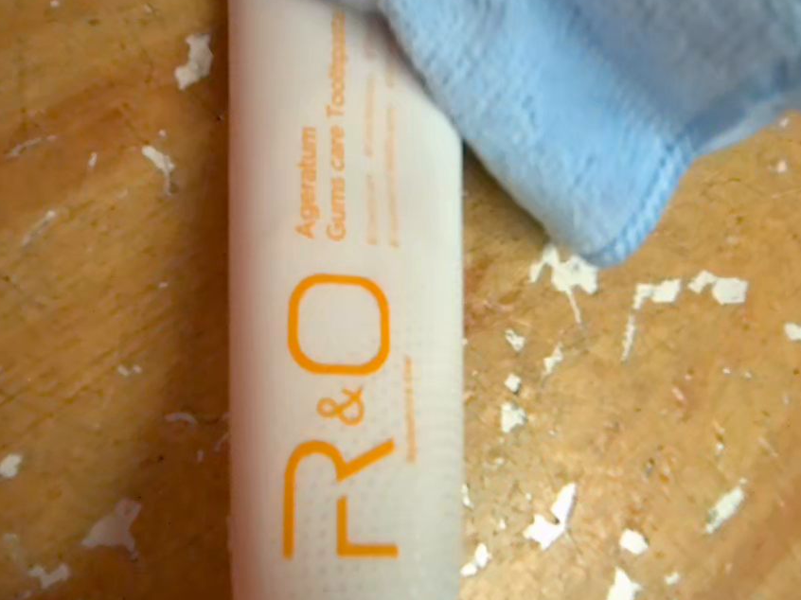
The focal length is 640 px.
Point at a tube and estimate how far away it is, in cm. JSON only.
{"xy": [346, 150], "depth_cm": 9.3}
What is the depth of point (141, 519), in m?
0.102
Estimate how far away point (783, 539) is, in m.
0.134
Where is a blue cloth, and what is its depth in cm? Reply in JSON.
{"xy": [617, 15], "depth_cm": 9.3}
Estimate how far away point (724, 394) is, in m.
0.136
